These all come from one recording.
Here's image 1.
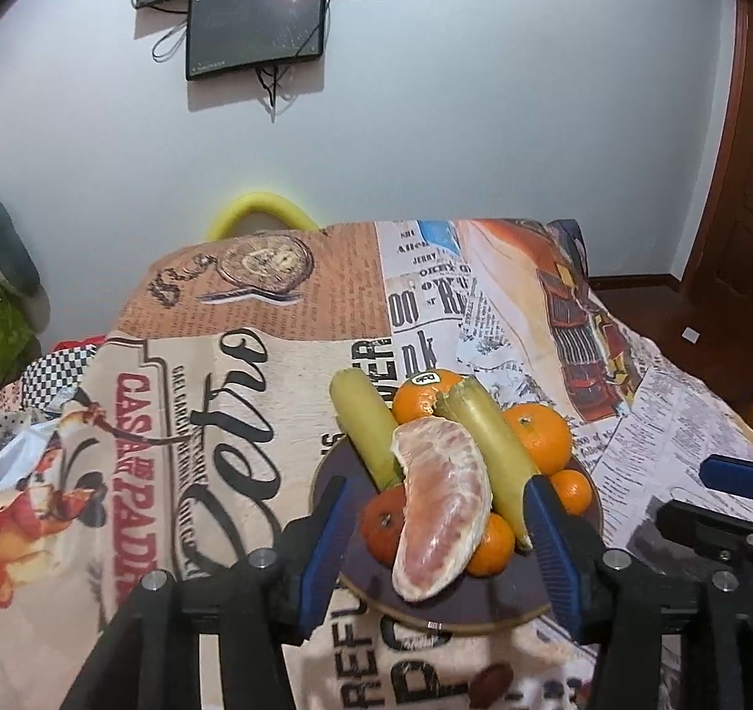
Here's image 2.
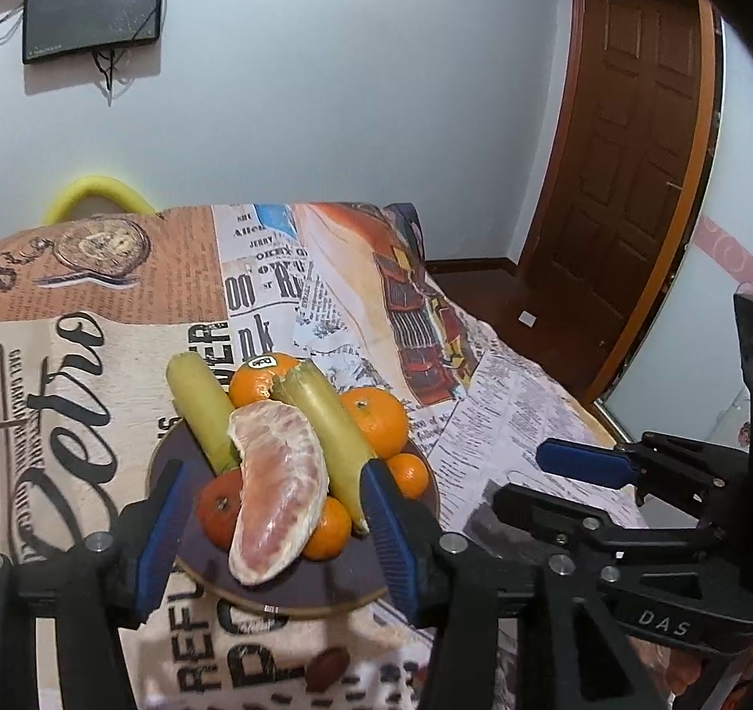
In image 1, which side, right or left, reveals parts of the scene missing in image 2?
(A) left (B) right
(A)
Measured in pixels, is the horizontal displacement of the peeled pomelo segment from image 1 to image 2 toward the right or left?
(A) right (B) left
(B)
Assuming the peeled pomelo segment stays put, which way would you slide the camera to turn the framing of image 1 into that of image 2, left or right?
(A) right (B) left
(A)
